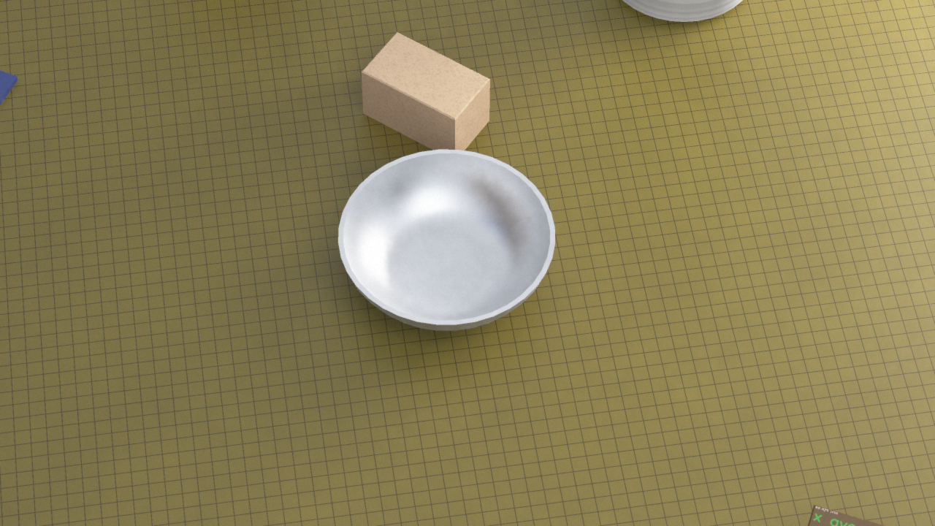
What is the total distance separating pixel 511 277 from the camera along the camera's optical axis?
1.445 meters

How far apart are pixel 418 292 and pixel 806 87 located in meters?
0.290

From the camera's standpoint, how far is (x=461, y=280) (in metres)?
1.447

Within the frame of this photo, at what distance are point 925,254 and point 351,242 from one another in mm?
342

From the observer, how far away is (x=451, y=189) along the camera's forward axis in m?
1.472

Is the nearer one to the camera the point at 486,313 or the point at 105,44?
the point at 486,313

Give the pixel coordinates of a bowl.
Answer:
(446, 239)

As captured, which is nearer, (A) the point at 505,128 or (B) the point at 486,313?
(B) the point at 486,313

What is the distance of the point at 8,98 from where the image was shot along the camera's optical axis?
1531 millimetres

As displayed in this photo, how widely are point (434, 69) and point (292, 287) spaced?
0.533 ft

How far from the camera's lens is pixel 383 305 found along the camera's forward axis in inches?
55.02

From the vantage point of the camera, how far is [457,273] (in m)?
1.450

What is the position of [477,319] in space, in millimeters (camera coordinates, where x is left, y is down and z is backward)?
(-6, 32, -1392)

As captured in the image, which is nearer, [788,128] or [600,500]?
[600,500]

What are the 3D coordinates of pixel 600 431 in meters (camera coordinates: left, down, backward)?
(-0.076, 0.096, -1.392)

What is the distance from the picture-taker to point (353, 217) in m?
1.444

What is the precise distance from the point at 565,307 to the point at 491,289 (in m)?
0.045

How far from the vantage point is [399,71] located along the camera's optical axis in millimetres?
1491
